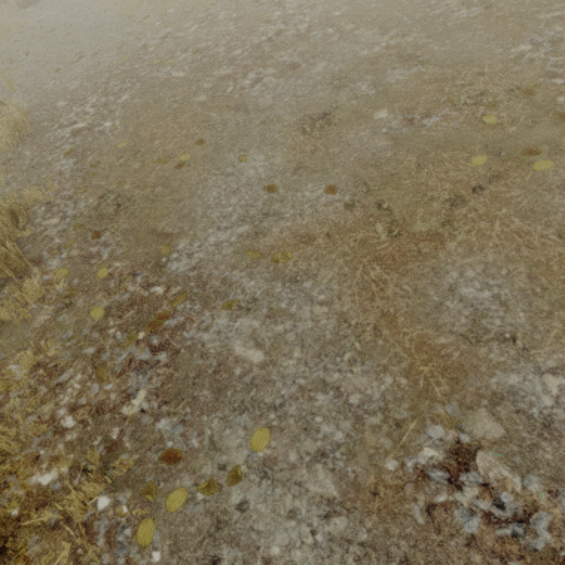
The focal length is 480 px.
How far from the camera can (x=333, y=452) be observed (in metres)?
2.56

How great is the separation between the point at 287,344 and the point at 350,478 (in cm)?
98

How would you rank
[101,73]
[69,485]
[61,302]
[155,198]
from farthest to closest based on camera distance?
[101,73], [155,198], [61,302], [69,485]

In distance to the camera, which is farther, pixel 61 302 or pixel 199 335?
pixel 61 302

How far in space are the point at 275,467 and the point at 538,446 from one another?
1.33m

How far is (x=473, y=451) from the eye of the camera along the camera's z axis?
242 centimetres

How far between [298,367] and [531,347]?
133 centimetres

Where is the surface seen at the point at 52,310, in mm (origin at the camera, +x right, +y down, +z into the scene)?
(-1957, 245, 3913)

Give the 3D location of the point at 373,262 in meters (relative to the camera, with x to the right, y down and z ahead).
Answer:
(0.64, -0.13, 3.47)

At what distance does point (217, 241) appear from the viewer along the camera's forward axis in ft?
13.2

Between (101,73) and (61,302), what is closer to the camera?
(61,302)

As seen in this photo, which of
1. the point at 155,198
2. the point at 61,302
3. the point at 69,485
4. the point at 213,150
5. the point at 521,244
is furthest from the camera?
the point at 213,150

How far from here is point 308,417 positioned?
108 inches

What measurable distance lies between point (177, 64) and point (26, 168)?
2615mm

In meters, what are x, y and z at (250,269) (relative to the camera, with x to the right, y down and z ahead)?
(-0.26, -0.08, 3.71)

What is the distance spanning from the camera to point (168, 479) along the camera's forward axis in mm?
2647

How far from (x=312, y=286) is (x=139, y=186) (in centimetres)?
249

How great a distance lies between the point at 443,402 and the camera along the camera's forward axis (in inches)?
104

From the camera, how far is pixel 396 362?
2.87 metres

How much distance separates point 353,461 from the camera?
8.22 ft

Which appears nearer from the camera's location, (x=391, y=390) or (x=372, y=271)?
(x=391, y=390)

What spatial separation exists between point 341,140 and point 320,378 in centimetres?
260

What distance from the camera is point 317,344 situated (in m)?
3.08
